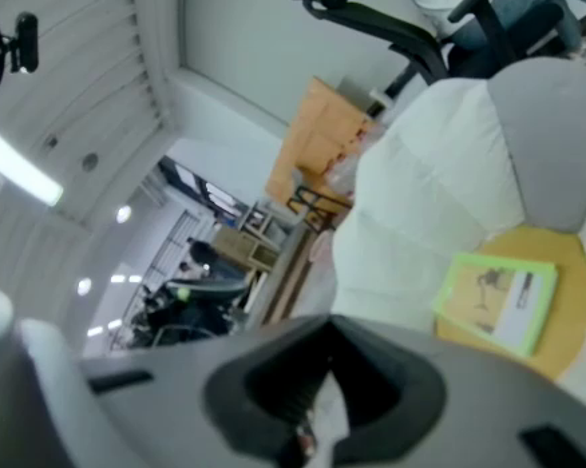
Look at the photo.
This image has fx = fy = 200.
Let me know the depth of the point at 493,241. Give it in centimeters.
31.8 cm
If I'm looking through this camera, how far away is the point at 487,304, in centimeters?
24.5 cm
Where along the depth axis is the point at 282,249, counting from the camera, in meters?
2.933 m
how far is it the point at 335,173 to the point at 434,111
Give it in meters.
1.224 m
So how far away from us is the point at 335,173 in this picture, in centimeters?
148.8 cm
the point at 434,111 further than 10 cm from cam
Yes
